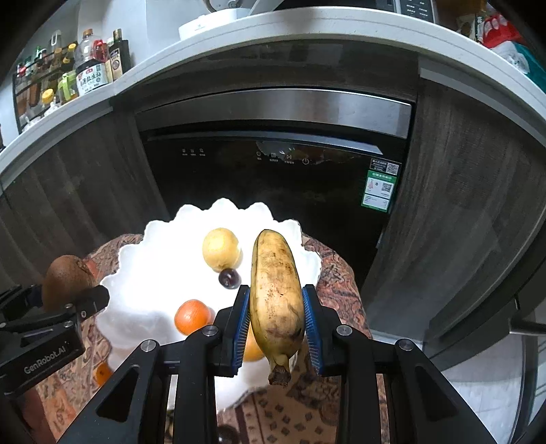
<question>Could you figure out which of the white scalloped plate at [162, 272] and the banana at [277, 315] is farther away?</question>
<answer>white scalloped plate</answer>
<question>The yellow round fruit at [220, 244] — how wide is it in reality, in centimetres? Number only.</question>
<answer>5.1</answer>
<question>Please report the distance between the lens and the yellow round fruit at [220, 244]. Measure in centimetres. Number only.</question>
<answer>26.8</answer>
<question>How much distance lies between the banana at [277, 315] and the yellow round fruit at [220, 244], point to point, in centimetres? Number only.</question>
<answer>18.8</answer>
